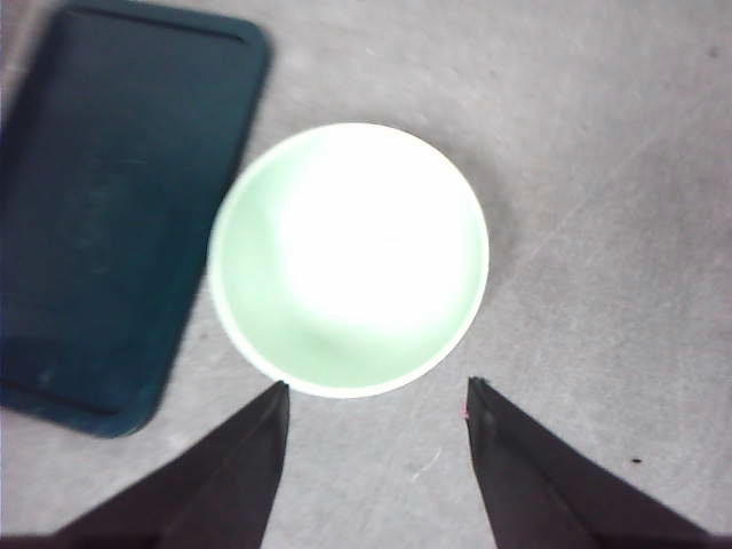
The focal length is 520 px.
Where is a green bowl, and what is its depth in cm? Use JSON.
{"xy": [348, 256], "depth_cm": 30.8}
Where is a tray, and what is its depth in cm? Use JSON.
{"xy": [113, 206], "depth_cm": 31.9}
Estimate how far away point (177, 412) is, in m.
0.30
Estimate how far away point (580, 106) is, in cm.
31.1
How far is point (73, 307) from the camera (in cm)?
30.9
